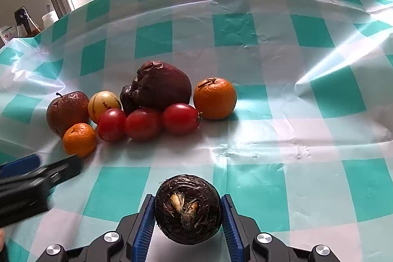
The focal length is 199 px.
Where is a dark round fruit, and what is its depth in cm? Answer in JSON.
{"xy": [189, 210], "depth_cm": 10.3}
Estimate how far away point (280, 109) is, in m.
0.189
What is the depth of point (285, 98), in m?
0.195
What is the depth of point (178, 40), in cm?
23.9
